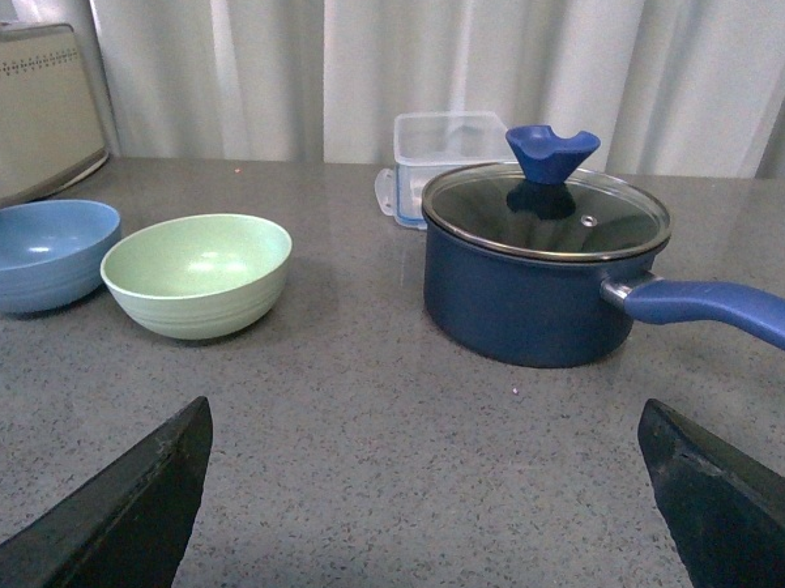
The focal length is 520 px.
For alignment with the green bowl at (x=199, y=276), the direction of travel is left.
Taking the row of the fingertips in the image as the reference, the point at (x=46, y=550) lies below it.
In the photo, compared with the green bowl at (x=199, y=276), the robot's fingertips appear lower.
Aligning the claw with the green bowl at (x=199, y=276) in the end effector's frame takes 156 millimetres left and 138 millimetres down.
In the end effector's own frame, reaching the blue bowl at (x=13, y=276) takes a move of 266 millimetres left, 103 millimetres down and 249 millimetres forward.
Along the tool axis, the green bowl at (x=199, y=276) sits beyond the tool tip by 314 millimetres.
